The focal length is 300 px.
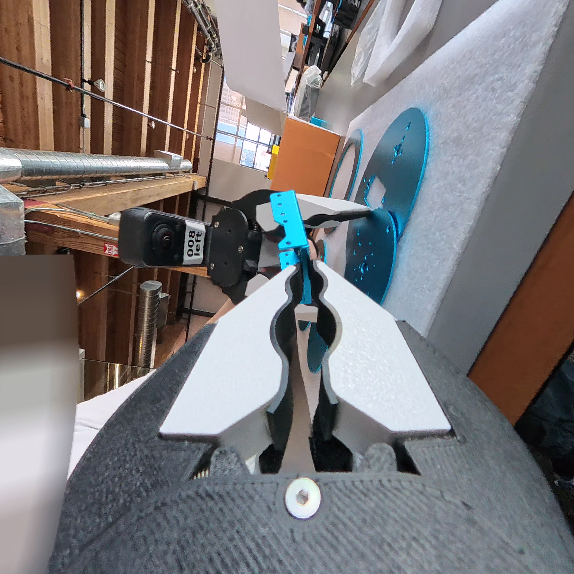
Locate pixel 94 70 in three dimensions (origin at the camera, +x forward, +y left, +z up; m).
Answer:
(4.079, 2.433, 2.773)

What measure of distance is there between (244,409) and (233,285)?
216mm

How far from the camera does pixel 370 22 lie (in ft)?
1.130

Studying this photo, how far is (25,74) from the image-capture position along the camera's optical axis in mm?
3033

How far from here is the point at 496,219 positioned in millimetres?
104

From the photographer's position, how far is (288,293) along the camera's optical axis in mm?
109

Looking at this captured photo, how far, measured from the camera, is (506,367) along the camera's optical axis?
98 mm

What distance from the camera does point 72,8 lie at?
340.5 centimetres

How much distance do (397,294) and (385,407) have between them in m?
0.100

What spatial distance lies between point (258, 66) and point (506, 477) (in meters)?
0.503

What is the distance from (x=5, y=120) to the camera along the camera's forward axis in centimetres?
317.0

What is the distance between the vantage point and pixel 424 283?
135 millimetres

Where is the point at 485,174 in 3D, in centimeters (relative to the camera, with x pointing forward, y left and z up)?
(11.1, -7.8, 4.4)

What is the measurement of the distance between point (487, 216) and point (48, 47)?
4.440 meters

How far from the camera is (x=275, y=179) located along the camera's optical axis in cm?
46.5

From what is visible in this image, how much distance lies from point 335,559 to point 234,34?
1.716 ft

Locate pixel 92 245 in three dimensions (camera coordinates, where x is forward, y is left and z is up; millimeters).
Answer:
(2830, 1716, 373)
